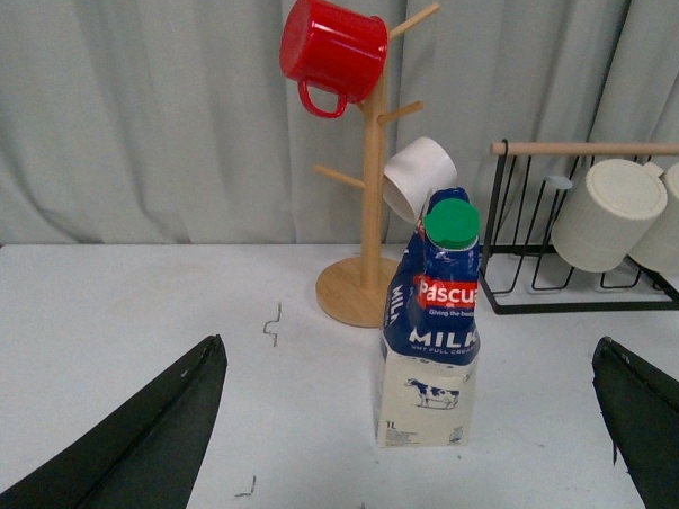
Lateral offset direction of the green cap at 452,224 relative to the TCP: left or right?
Right

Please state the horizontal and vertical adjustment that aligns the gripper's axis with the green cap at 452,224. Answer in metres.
Right 0.045 m, down 0.050 m

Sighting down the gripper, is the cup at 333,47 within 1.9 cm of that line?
No

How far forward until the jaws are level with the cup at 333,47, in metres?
Roughly 0.302 m

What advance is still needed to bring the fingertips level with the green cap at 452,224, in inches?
Roughly 6.1 in

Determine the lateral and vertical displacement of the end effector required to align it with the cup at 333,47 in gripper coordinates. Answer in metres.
Left 0.029 m, up 0.029 m

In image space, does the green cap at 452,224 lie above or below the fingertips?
Above

